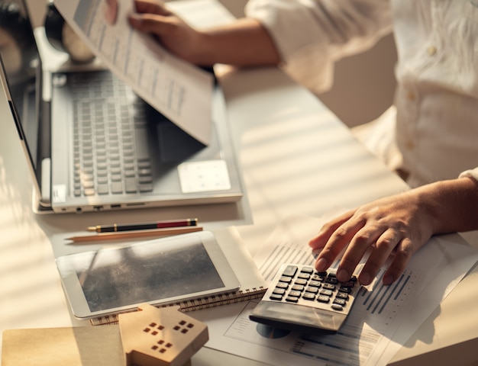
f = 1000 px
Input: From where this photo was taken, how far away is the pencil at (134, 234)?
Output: 126 centimetres
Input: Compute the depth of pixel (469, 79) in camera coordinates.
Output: 145 centimetres
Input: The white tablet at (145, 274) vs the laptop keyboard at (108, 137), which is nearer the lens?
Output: the white tablet
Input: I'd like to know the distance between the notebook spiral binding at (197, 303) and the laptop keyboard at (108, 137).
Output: 39 centimetres
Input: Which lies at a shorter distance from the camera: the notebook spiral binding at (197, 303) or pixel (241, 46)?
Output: the notebook spiral binding at (197, 303)
